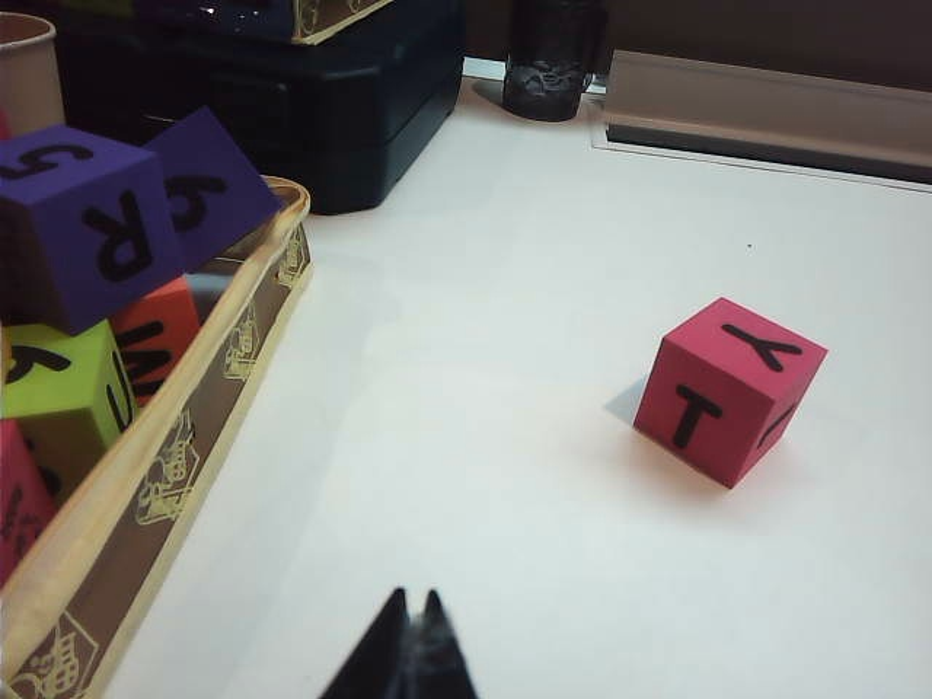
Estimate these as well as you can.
(1) Which side is the pinkish-red block at (x=730, y=379) on compared to the red block at (x=153, y=328) in the image, right or left?
Solution: right
(2) From the camera's view, to reach the lime green block at (x=66, y=392), which way must the pinkish-red block at (x=730, y=379) travel horizontally?
Solution: left
(3) Would advancing the gripper 20 cm along its pointing direction leave the fingertips short of the point level with the pinkish-red block at (x=730, y=379)? Reply YES or NO.
Solution: NO
